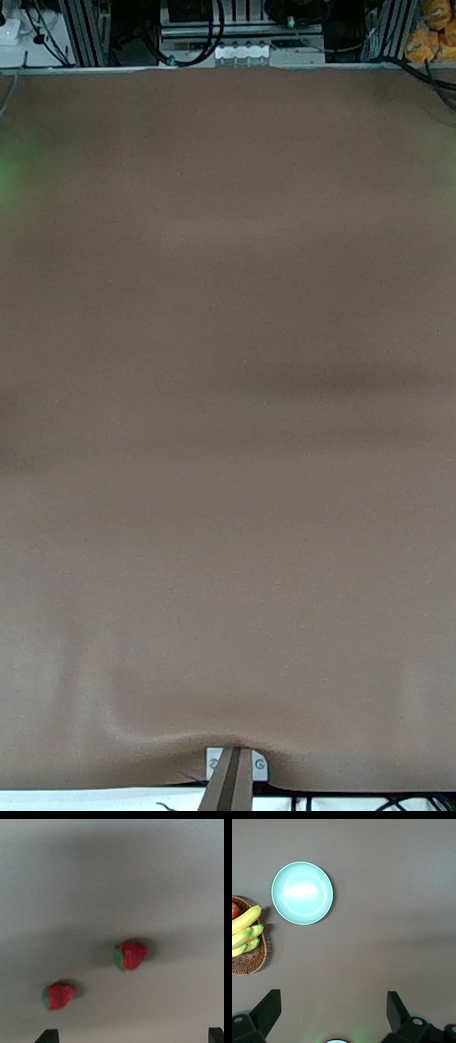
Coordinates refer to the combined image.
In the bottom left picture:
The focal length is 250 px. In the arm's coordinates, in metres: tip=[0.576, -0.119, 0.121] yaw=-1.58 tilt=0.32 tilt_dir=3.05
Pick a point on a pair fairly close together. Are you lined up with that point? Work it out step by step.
Pair fairly close together: at (58, 996)
Going straight down, the gripper lands at: (142, 948)
Offset right in the picture: about -0.098 m
Offset up in the picture: about -0.056 m
Picture right, in the arm's axes = (cos(yaw), sin(yaw)) = (cos(-1.58), sin(-1.58)) = (-0.009, -1.000)
Picture up, in the arm's axes = (-sin(yaw), cos(yaw)) = (1.000, -0.009)
Move = offset right * picture right + offset up * picture up = -0.098 * (-0.009, -1.000) + (-0.056) * (1.000, -0.009) = (-0.055, 0.099) m
Goal = tip + move = (0.576, -0.119) + (-0.055, 0.099) = (0.521, -0.020) m
Distance to move = sqrt((-0.055)^2 + 0.099^2) = 0.113 m
Lined up (within 0.02 m)? 0.113 >= 0.02, so no
